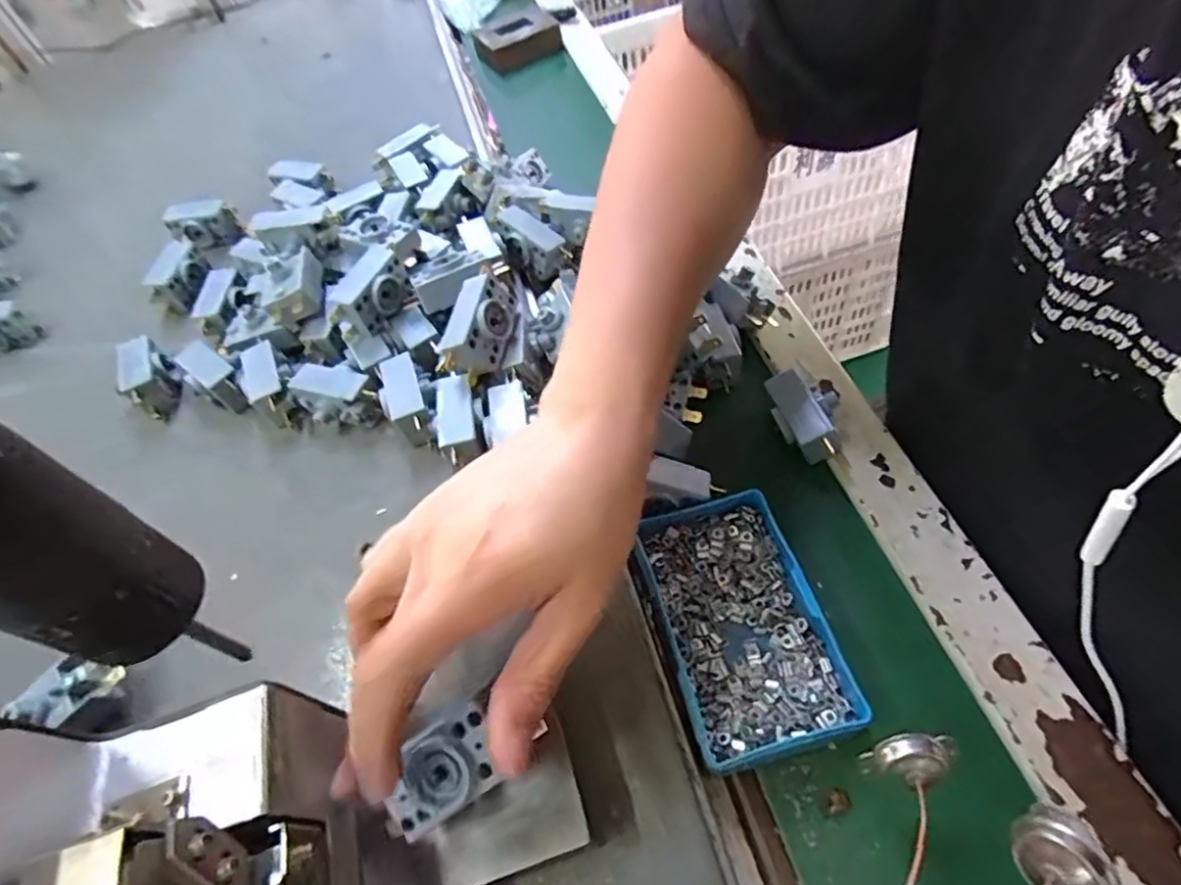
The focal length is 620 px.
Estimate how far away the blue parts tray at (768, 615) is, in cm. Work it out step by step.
Edge pixels: (705, 501), (793, 754)
Actual size ~ 12.4 cm
Size in the image = sqrt((793 - 705)**2 + (754 - 501)**2) = 268 px
Distance from the camera = focal length * actual size / size in the image = 620 * 12.4 / 268 = 28.7 cm
